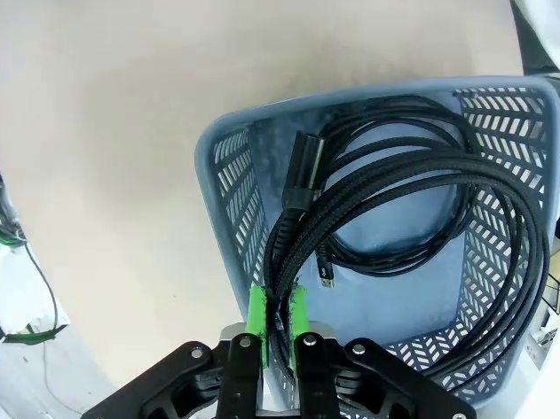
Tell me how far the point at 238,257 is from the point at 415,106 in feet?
0.615

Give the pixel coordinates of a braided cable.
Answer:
[414, 171]

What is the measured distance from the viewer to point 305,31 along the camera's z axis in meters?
0.240

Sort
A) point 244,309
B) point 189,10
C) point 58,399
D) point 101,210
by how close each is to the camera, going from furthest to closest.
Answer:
1. point 58,399
2. point 101,210
3. point 189,10
4. point 244,309

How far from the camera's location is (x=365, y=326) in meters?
0.342

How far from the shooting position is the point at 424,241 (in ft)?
0.991

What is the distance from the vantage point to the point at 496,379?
0.239 metres

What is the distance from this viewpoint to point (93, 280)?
329 mm

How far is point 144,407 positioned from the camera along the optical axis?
76 millimetres

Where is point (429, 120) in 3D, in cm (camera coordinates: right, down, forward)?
(13.2, -7.9, 25.6)

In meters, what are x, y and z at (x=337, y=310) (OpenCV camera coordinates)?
(0.063, 0.110, 0.333)

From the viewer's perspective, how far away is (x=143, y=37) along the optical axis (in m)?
0.239

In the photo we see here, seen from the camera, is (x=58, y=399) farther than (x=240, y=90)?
Yes

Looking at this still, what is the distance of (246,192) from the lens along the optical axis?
227mm

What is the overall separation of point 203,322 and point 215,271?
7.3 cm

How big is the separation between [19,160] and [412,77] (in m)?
0.416

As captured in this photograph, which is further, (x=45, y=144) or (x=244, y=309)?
(x=45, y=144)

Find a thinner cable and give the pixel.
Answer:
[397,262]

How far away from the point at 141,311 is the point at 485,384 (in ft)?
1.292
